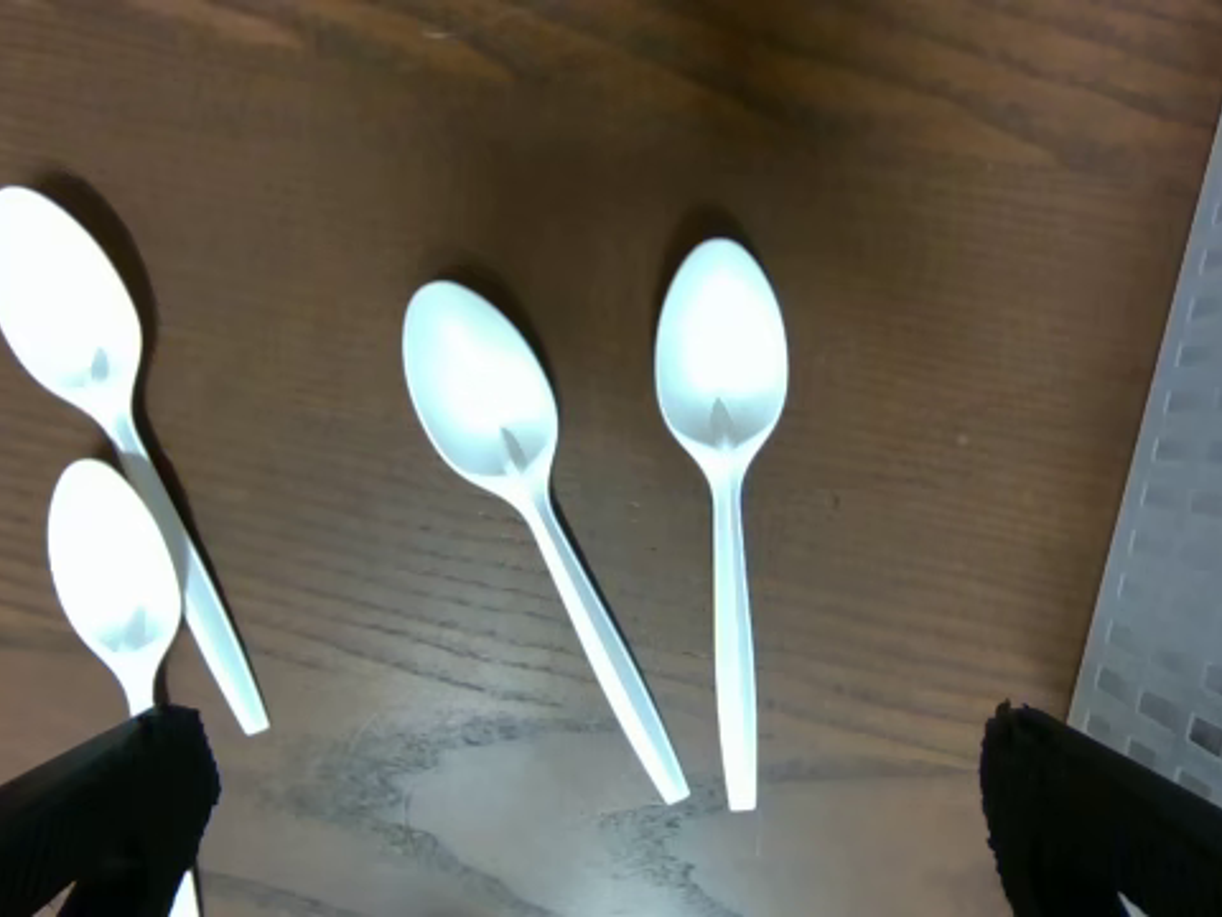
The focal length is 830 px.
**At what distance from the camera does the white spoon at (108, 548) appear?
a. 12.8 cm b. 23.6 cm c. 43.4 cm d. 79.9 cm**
b

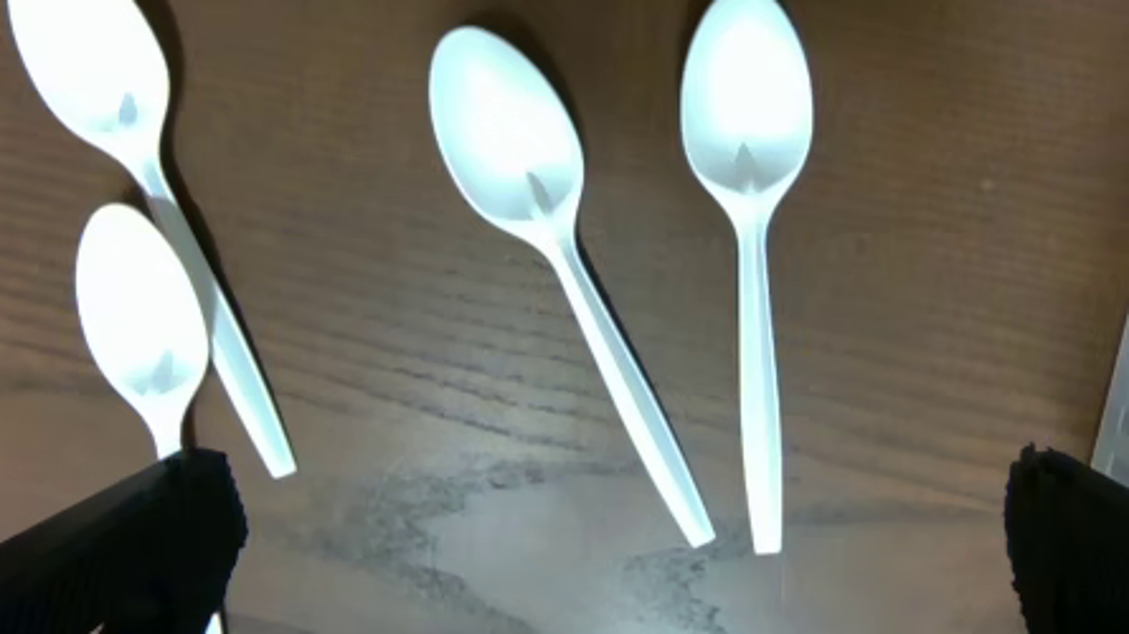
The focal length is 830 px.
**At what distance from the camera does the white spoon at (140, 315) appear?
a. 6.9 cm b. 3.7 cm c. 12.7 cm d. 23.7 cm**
d

